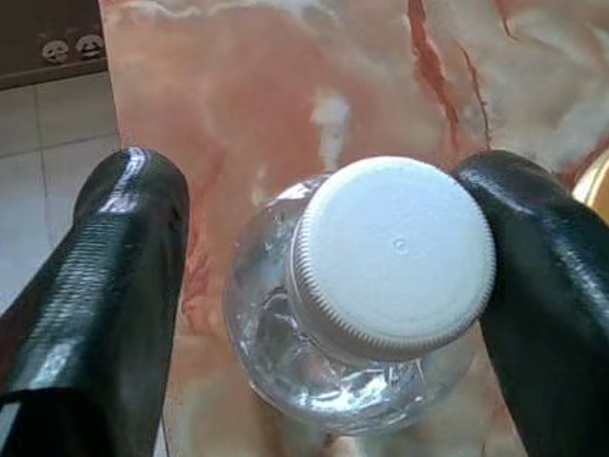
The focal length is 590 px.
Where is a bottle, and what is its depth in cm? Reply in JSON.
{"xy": [359, 284], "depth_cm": 7.7}
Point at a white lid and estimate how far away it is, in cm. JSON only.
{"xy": [392, 273], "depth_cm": 7.8}
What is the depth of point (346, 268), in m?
0.078
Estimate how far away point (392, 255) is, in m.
0.079
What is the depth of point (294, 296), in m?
0.083
